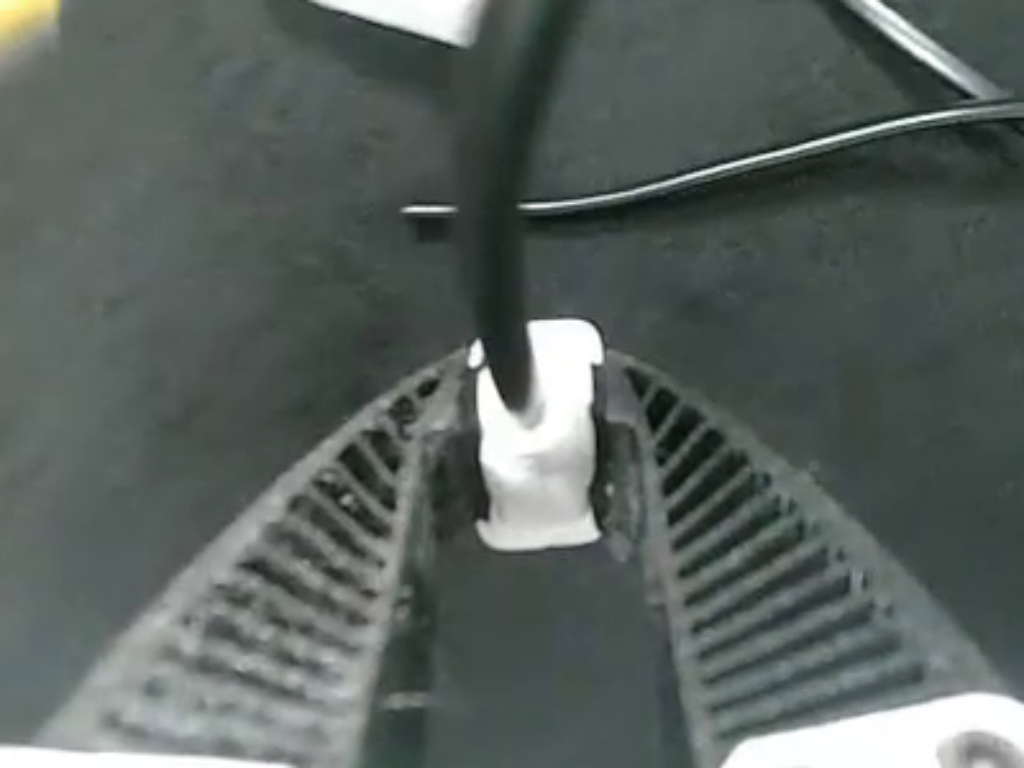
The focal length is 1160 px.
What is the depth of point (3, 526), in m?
0.201
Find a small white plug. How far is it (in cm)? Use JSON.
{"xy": [533, 462], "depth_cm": 12.0}
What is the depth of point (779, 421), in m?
0.197
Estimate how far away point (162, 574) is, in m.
0.197
